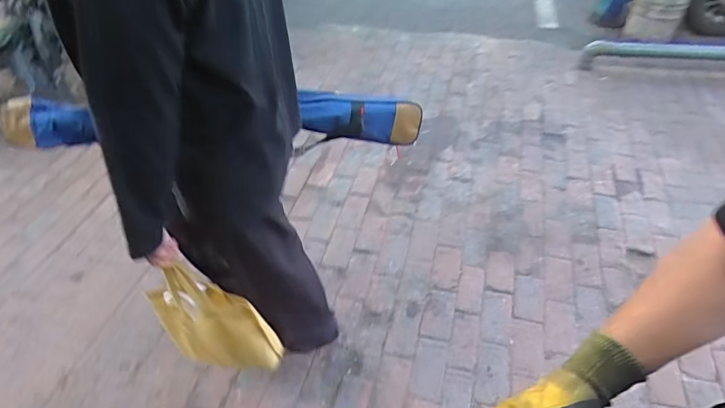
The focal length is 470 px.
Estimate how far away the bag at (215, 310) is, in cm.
107.6
